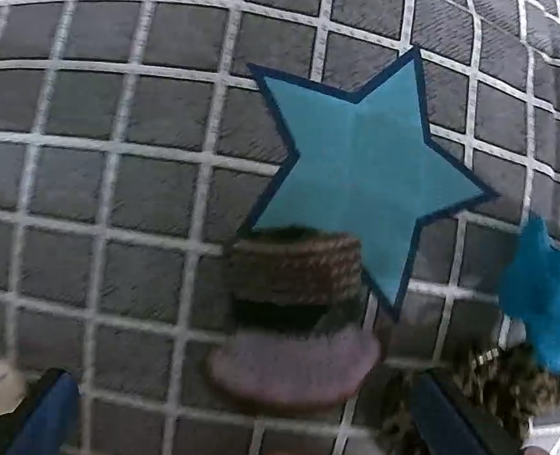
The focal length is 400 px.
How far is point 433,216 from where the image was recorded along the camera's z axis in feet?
0.634

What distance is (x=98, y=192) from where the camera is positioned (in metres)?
0.170

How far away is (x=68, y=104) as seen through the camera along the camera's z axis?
0.169 m

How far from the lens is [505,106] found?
0.203 m

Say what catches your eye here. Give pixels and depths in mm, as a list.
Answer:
- grey grid cloth (99, 89): 172 mm
- blue star (359, 167): 188 mm

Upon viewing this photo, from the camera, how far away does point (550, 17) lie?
0.217 meters

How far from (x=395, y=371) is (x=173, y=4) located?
21.7 centimetres

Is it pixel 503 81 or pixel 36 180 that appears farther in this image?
pixel 503 81

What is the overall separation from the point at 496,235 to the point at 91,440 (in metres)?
0.238

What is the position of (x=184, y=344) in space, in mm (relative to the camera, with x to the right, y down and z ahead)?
(-43, 53, 172)

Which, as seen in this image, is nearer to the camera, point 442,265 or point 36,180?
point 36,180

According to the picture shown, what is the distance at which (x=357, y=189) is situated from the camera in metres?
0.188

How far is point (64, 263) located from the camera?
0.165 metres

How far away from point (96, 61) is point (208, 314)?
0.445 ft

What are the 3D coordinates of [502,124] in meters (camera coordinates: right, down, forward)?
(0.130, -0.061, 0.202)

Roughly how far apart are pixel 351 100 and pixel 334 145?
2.5cm

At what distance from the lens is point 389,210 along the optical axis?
0.190 m
